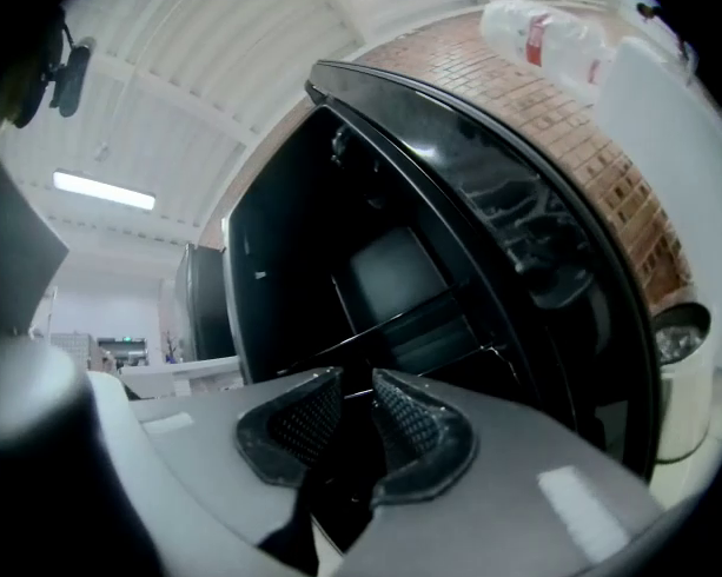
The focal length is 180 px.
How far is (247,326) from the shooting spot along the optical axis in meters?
0.262

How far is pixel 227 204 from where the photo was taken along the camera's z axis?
1.337m

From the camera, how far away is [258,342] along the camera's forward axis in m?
0.264

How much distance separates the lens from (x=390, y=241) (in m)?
0.471

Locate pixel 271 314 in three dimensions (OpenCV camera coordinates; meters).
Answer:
(-0.169, 0.050, 0.312)

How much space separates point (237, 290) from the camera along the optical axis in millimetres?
278

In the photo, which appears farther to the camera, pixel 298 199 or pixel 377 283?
pixel 377 283

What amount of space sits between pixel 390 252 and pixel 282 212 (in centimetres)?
28.7

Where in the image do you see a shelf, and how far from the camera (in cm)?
(405, 330), 43.3 cm

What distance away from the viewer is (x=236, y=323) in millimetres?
255

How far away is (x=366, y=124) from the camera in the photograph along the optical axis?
163mm

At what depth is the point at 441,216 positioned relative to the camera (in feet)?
0.393

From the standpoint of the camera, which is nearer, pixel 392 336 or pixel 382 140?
pixel 382 140

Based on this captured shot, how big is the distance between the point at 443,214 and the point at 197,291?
2.338 ft

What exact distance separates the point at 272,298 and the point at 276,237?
0.159 metres

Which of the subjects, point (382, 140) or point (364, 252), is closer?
point (382, 140)

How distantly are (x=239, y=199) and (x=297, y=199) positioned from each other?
0.125 m

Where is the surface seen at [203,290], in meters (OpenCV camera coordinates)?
(-0.544, 0.008, 0.494)
